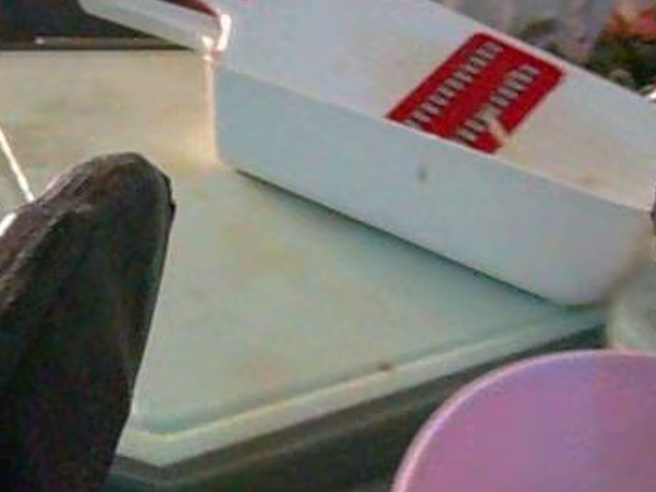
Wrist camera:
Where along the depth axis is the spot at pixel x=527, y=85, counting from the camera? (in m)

Approximately 0.304 meters.

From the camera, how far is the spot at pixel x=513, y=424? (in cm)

14.9 centimeters or so.

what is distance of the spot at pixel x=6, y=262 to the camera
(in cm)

It's about 6.8 centimeters away.

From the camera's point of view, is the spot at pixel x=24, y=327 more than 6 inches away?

no

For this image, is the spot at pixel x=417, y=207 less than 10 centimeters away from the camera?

no

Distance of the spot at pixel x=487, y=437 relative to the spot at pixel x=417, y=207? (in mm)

Estimated: 139 millimeters.

